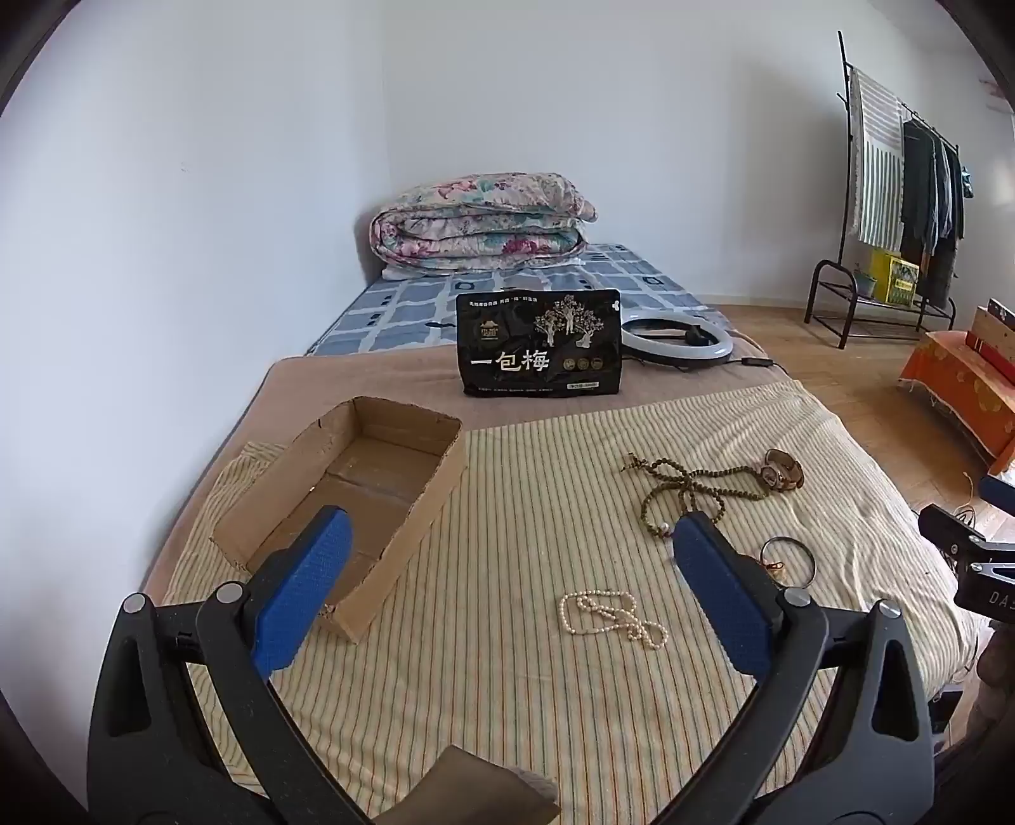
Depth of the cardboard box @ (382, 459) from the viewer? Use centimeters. The camera is 45.4 cm from the cardboard box @ (382, 459).
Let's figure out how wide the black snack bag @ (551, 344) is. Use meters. Just about 0.150 m.
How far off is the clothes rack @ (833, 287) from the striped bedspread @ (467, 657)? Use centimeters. Around 219.8 cm, point to point.
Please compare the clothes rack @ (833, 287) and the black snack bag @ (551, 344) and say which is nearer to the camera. The black snack bag is nearer the lens.
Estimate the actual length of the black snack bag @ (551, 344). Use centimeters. About 23.3 cm, I think.
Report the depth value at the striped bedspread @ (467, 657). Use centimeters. Looks like 26.3 cm.
